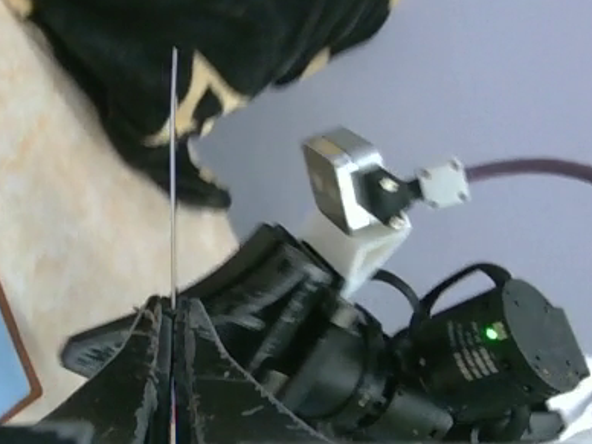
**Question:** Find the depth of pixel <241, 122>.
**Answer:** roughly 75.4 centimetres

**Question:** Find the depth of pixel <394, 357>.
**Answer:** roughly 34.8 centimetres

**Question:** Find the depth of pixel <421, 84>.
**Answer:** roughly 72.3 centimetres

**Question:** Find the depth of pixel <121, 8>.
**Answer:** roughly 47.4 centimetres

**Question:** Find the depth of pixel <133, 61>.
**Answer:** roughly 49.1 centimetres

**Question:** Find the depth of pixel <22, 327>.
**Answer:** roughly 36.4 centimetres

